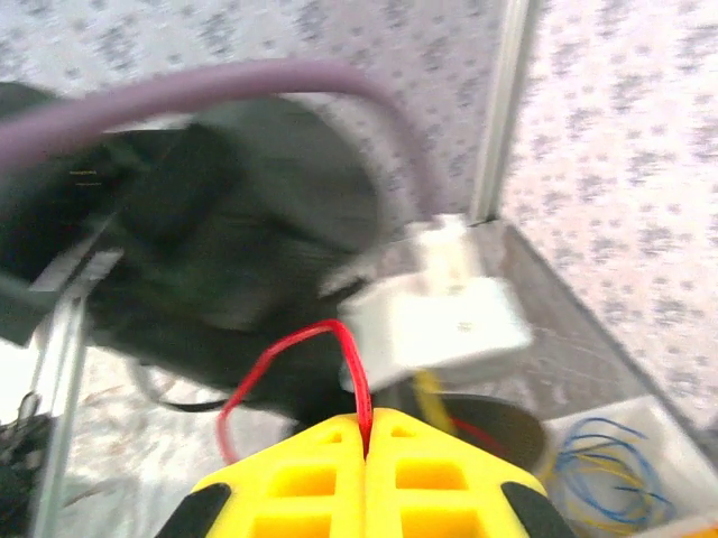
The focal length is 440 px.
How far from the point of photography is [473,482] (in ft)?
0.21

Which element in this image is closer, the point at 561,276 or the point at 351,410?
the point at 351,410

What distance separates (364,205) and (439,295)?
0.218ft

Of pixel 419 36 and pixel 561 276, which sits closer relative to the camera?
pixel 419 36

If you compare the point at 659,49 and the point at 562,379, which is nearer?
the point at 659,49

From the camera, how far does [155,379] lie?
1.965 ft

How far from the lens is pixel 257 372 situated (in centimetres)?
18.0

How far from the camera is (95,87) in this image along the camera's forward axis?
522mm

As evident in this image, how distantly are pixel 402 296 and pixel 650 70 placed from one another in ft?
1.48

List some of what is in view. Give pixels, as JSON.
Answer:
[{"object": "thin red cable", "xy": [359, 382]}]

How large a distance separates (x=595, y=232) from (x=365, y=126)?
36.4cm

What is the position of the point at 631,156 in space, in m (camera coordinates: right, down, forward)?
(0.319, -0.134, 0.512)

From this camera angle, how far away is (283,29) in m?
0.54

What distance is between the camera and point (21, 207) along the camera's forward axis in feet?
0.45

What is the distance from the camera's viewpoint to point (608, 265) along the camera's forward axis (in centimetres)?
58.9

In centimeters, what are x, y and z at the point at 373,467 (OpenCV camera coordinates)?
(0.2, 3.1, 6.8)

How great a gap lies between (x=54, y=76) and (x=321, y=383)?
53.0 cm

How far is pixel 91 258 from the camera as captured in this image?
0.14 metres
